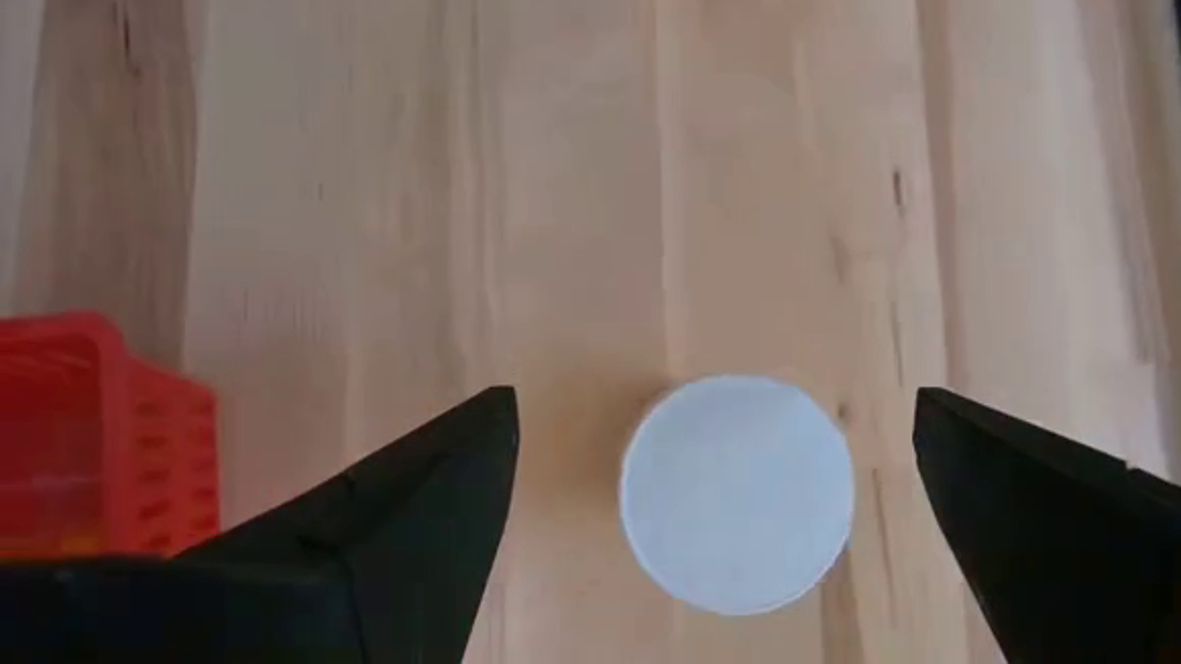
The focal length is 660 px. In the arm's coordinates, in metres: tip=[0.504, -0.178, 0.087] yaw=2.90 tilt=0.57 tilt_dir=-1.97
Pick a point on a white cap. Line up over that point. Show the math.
White cap: at (740, 473)
Going straight down, the gripper lands at: (712, 413)
Gap right in the picture ≈ 0.006 m
Gap up in the picture ≈ -0.011 m
Picture right, in the arm's axes = (cos(yaw), sin(yaw)) = (cos(2.90), sin(2.90)) = (-0.971, 0.239)
Picture up, in the arm's axes = (-sin(yaw), cos(yaw)) = (-0.239, -0.971)
Move = gap right · picture right + gap up · picture up = 0.006 · (-0.971, 0.239) + (-0.011) · (-0.239, -0.971) = (-0.003, 0.012) m
Goal = tip + move = (0.504, -0.178) + (-0.003, 0.012) = (0.501, -0.166) m
Length of the move = √((-0.003)² + 0.012²) = 0.012 m
Lined up already (within 0.02 m)? 0.012 < 0.02, so yes
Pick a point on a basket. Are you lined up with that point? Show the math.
Basket: at (106, 420)
Going straight down, the gripper lands at: (712, 413)
Gap right in the picture ≈ -0.117 m
Gap up in the picture ≈ -0.002 m
Picture right, in the arm's axes = (cos(yaw), sin(yaw)) = (cos(2.90), sin(2.90)) = (-0.971, 0.239)
Picture up, in the arm's axes = (-sin(yaw), cos(yaw)) = (-0.239, -0.971)
Move = gap right · picture right + gap up · picture up = -0.117 · (-0.971, 0.239) + (-0.002) · (-0.239, -0.971) = (0.114, -0.026) m
Goal = tip + move = (0.504, -0.178) + (0.114, -0.026) = (0.618, -0.204) m
Length of the move = √(0.114² + (-0.026)²) = 0.117 m
Lined up (within 0.02 m)? 0.117 ≥ 0.02, so no
